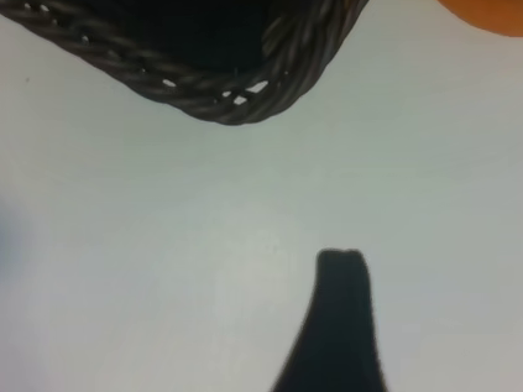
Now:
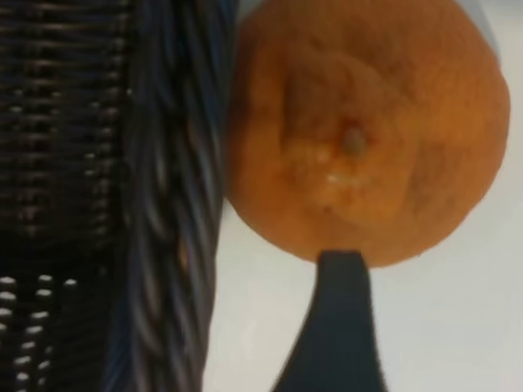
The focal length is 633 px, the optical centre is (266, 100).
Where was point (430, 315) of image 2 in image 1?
[505, 128]
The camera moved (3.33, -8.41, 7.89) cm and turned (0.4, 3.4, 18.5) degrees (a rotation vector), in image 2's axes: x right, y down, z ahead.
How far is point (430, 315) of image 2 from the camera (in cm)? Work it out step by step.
In image 1: (505, 128)
Lens distortion: small
Without the rotation = (505, 128) rotated by (-0.4, -3.4, -18.5) degrees = (461, 62)
Disparity in y = 62 − 315 = -253 px
Pixels from centre = 62 − 100 = -38 px
Depth = (focal length × move down − pixels from centre × move ahead) ÷ disparity = (633 × (-8.41) − (-38) × 7.89) ÷ (-253) = (-5323.53 − (-299.82)) ÷ (-253) = -5023.71 ÷ (-253) = 19.9 cm
